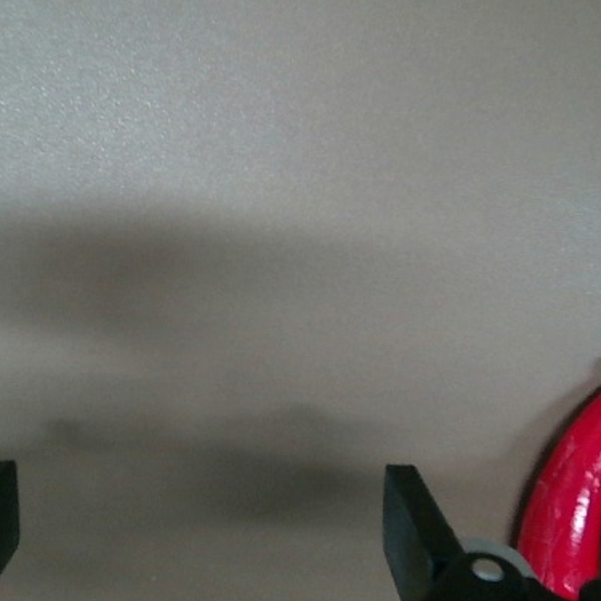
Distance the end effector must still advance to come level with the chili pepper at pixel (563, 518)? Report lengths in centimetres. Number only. 3.8
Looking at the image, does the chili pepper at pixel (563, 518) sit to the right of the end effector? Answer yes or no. yes
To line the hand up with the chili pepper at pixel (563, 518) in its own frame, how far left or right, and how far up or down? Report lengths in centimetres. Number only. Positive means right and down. [11.7, 3.4]
